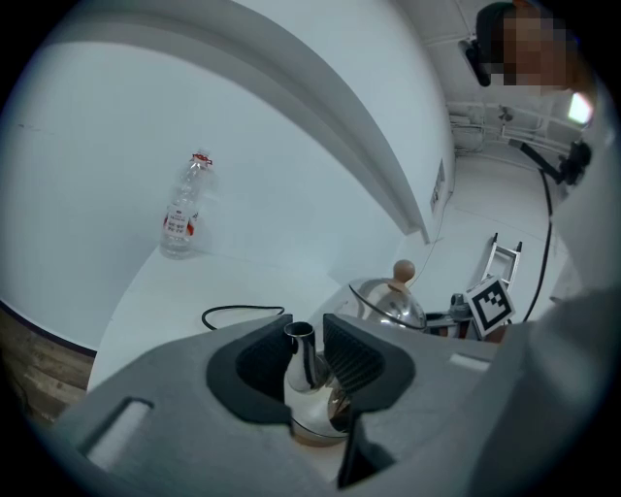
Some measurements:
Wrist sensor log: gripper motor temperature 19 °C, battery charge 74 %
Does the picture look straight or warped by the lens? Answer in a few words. warped, with a fisheye look
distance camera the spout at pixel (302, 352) 8.9 centimetres
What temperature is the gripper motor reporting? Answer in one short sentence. The gripper motor is reporting 19 °C.
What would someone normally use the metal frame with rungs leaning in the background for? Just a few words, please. climbing to reach high places
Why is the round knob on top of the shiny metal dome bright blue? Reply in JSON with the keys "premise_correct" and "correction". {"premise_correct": false, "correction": "The knob is not blue; it is a light brown, wood-like colour."}
